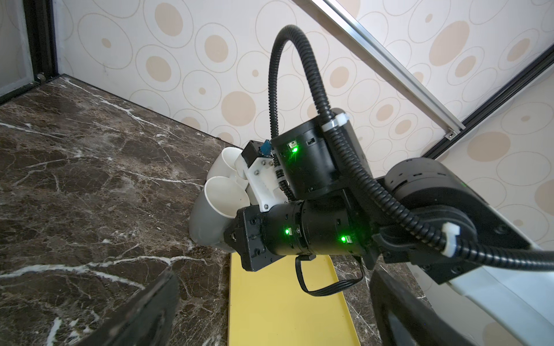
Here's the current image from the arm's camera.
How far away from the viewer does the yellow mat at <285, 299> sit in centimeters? 37 cm
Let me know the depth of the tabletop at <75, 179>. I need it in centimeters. 31 cm
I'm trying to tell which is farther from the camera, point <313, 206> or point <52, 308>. point <52, 308>
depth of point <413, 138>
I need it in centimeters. 76 cm
